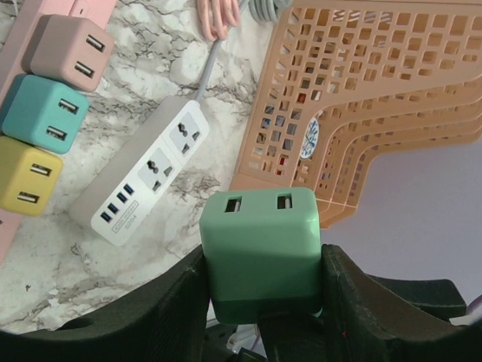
> Turned upside down, would this picture show the white power strip on the gripper's left?
no
> Which half of the photo could be discarded by mistake without losing the white power strip, right or left?
right
